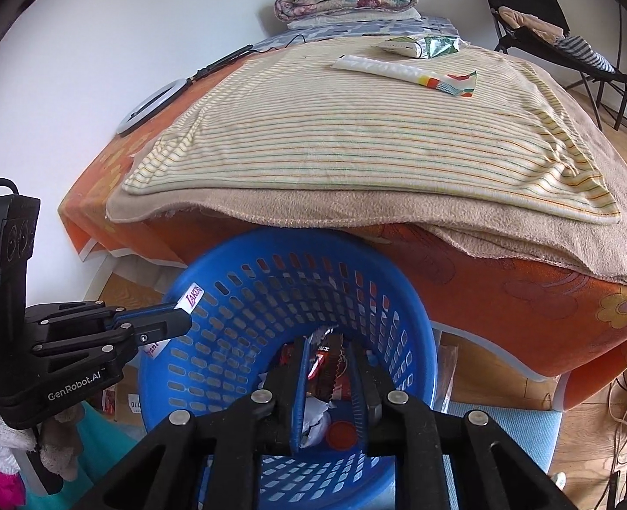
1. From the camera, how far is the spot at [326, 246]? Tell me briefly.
I'd say 23.1 cm.
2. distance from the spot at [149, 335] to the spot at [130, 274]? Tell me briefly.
About 71.5 cm, straight-line.
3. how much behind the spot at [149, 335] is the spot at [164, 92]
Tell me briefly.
50.1 cm, approximately.
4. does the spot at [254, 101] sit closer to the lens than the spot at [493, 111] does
No.
